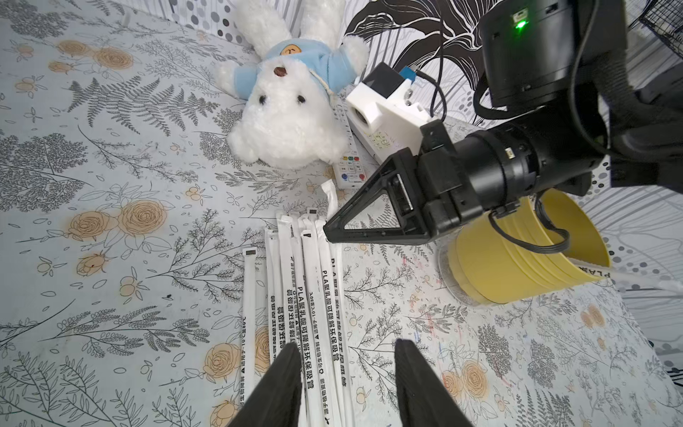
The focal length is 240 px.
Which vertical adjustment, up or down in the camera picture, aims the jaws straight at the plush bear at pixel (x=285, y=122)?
up
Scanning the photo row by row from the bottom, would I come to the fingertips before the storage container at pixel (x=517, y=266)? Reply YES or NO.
YES
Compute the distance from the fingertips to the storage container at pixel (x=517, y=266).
257 millimeters
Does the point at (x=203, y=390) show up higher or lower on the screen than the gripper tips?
lower
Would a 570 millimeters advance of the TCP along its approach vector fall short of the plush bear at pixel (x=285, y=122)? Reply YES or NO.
NO
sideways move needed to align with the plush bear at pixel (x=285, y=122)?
70 millimeters left
